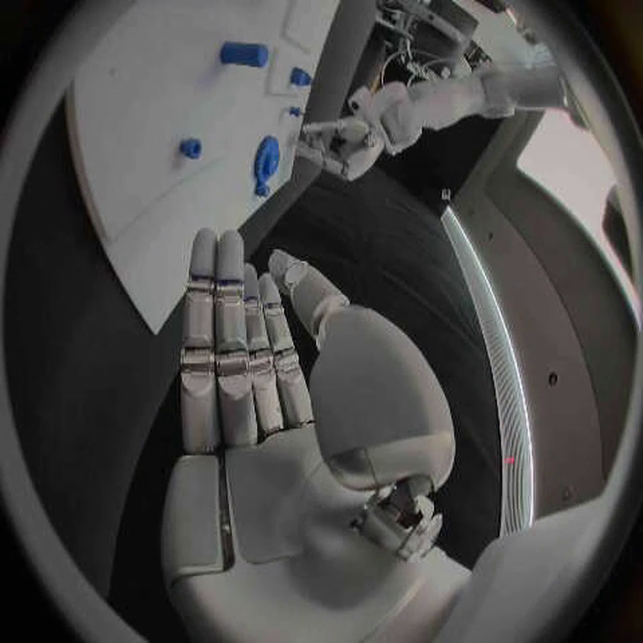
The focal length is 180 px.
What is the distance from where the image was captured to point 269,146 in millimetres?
210

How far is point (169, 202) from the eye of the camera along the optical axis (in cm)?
10.7

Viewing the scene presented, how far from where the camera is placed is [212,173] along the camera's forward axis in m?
0.143

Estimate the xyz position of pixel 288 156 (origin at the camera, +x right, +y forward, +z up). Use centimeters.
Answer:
(-5.9, 31.3, 27.7)

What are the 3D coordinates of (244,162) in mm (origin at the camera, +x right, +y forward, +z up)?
(-95, 189, 167)

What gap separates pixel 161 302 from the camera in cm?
14.2

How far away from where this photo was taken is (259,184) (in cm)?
24.5

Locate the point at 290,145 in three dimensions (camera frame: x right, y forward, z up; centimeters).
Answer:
(-5.4, 29.1, 28.2)

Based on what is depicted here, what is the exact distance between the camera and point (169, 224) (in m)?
0.118

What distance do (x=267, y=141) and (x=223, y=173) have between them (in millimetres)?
92

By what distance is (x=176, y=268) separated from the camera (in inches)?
5.89

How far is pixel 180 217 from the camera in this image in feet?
0.420

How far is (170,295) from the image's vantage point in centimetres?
15.5
